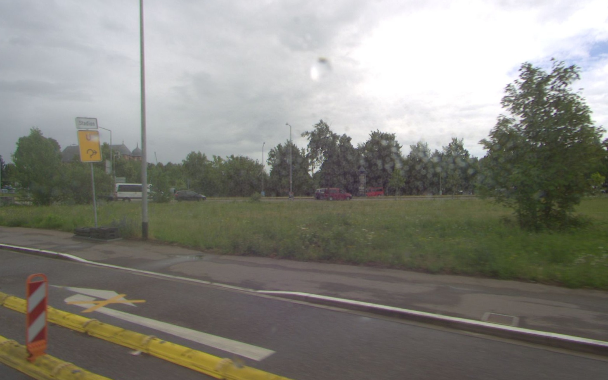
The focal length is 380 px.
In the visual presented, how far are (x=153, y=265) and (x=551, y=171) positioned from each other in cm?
1106

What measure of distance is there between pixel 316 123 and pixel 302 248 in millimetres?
44305

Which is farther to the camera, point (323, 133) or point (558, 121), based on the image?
point (323, 133)

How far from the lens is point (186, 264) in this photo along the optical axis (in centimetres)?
821

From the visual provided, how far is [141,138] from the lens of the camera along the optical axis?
434 inches

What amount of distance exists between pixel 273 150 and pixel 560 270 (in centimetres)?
7165

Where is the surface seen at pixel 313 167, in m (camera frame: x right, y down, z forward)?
(1.31, -2.79, 48.92)

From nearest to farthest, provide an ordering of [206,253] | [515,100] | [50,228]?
[206,253] → [515,100] → [50,228]

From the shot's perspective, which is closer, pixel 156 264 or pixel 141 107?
pixel 156 264

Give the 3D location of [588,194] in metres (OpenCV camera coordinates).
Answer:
(8.48, 0.13, 10.81)

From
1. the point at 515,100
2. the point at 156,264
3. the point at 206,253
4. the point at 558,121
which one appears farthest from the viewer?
the point at 515,100

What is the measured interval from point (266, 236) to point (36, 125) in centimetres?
2955

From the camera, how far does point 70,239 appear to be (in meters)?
11.7

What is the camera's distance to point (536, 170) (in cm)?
1077

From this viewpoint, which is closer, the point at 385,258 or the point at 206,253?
the point at 385,258

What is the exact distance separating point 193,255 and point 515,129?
36.0 feet

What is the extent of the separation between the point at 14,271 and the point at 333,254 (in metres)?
6.05

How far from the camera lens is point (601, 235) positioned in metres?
10.3

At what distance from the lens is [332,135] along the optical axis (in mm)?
51512

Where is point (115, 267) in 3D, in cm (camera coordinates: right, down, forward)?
(-384, 153, 807)

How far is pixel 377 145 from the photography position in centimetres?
7662

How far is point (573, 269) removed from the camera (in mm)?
5896

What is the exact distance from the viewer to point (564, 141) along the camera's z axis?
11.1m
